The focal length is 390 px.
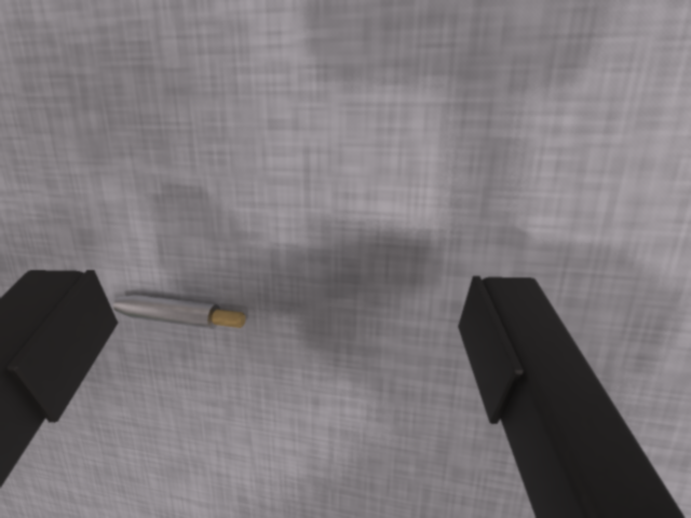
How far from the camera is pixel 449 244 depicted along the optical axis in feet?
0.381

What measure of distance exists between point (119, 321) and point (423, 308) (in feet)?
0.385

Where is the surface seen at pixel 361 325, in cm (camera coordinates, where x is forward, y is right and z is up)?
(13.1, 0.5, -2.2)

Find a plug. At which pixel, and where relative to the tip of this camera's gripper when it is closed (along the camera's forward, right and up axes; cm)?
(177, 312), offset (4.6, -4.5, -0.9)

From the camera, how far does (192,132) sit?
123 mm

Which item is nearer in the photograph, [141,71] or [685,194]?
[685,194]

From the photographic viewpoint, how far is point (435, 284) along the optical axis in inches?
4.76

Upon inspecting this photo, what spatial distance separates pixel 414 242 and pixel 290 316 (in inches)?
1.97

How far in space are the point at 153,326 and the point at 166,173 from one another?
6.0 centimetres

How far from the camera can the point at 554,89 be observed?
99 mm

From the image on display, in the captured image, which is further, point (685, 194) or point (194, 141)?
point (194, 141)

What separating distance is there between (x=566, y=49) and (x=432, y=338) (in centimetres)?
8.7

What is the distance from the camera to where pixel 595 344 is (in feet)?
0.380

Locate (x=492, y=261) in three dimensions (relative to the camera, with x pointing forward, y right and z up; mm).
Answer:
(115, 43, -1)

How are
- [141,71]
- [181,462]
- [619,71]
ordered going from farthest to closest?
[181,462]
[141,71]
[619,71]

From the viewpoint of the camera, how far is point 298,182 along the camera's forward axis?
12.1 centimetres

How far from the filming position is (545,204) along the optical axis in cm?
10.7

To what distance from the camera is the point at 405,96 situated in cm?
10.7
